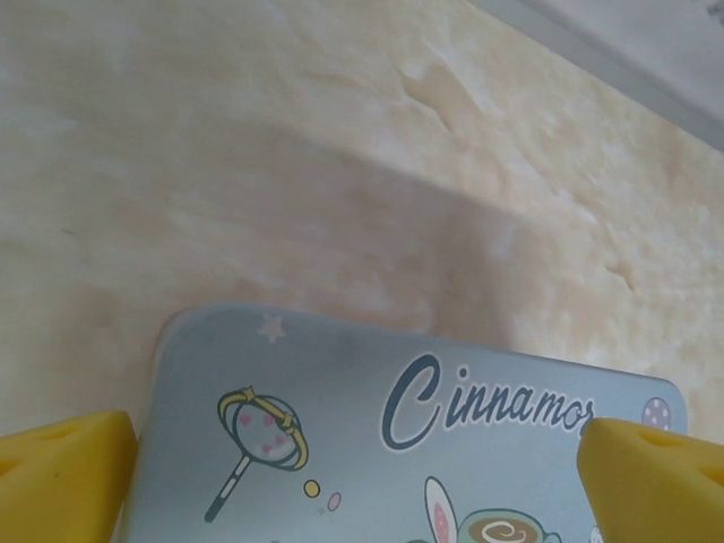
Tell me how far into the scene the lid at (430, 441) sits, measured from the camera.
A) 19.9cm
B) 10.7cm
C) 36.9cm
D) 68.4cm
B)
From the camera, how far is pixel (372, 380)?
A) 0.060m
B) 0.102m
B)
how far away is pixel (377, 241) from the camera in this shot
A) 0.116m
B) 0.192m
B)
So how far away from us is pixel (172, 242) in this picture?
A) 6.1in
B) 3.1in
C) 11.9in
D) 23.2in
A)
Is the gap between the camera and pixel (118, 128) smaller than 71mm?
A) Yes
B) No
B)
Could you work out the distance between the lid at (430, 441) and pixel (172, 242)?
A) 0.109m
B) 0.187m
A)
